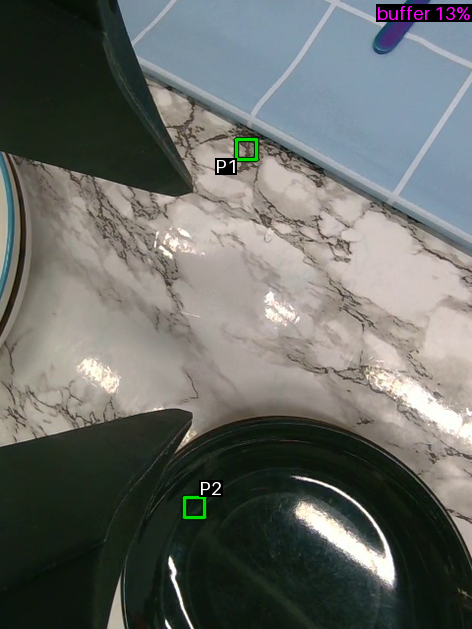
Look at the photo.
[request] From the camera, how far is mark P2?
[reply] ~18.3 cm
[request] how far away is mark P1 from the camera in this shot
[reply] ~20.7 cm
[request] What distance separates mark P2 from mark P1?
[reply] ~18.5 cm
